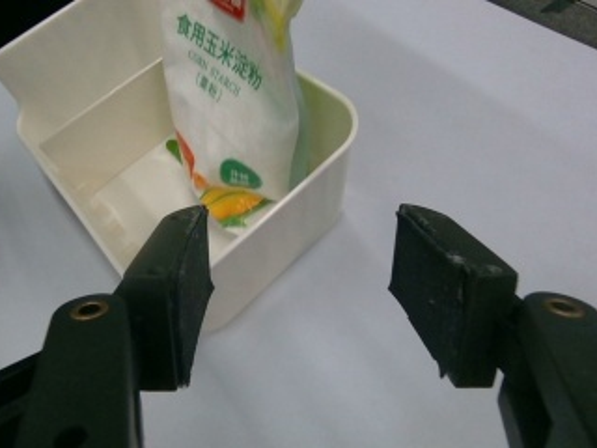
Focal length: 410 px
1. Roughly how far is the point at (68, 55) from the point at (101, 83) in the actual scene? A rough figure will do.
About 0.03 m
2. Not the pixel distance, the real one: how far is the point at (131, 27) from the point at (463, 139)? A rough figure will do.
About 0.27 m
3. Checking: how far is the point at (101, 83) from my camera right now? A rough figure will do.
About 0.32 m
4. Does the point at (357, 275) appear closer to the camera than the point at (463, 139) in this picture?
Yes
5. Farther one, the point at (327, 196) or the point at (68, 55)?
The point at (68, 55)
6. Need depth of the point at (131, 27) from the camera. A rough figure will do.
About 0.31 m
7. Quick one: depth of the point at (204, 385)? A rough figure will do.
About 0.23 m
